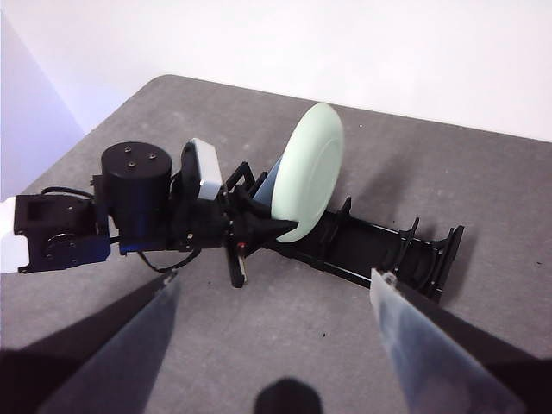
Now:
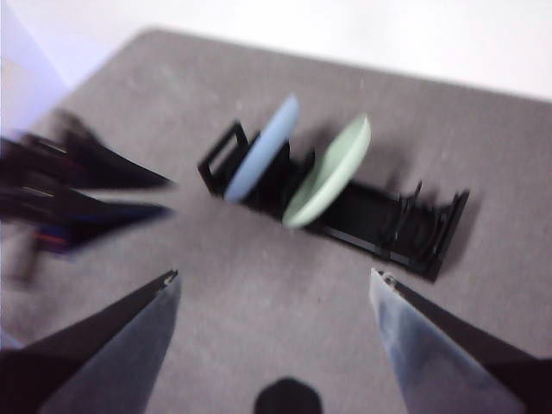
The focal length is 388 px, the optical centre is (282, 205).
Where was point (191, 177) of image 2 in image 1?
hidden
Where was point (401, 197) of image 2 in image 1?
[400, 234]
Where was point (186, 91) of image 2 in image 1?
[197, 134]
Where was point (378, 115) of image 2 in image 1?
[377, 154]
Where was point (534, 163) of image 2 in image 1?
[527, 199]
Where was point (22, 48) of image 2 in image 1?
[41, 93]
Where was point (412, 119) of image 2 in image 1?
[409, 158]
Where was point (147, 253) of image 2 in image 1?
hidden
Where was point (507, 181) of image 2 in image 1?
[502, 217]
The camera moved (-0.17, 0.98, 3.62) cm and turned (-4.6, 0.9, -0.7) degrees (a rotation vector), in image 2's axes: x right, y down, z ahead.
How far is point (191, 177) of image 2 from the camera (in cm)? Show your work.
Same point in image 1: hidden, so can't triangulate
Estimated depth ≈ 72.5 cm
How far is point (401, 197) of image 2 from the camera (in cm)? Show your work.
Same point in image 1: (400, 234)
Lens distortion: small
Without the rotation = (400, 234) rotated by (4.6, -0.9, 0.7) degrees = (393, 204)
Disparity in x = 393 - 401 = -8 px, too small to triangulate
Estimated depth ≈ 60.6 cm
